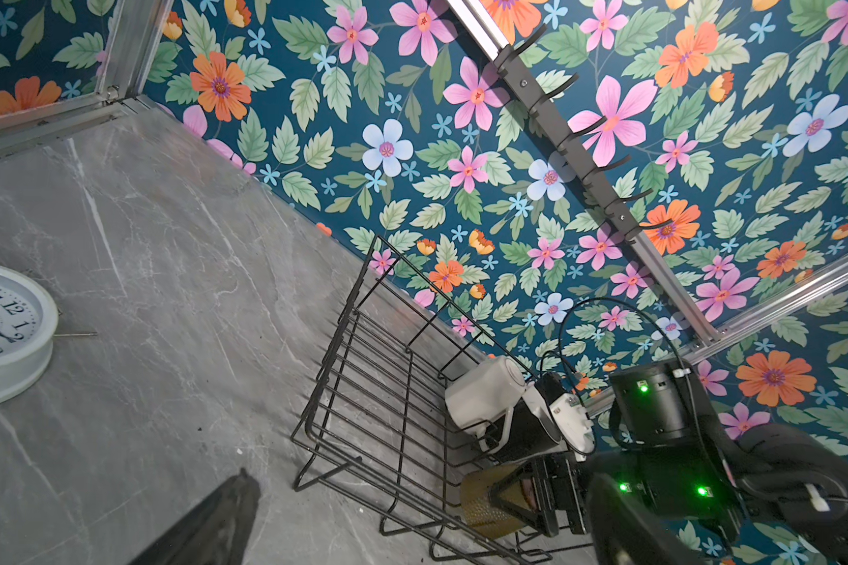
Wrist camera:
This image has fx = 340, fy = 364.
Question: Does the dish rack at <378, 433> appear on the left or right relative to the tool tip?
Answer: Horizontally, the dish rack at <378, 433> is offset from the gripper to the left.

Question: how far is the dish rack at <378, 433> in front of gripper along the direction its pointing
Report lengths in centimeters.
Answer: Looking down the gripper's axis, the fingertips are behind the dish rack at <378, 433> by 27.0 cm.

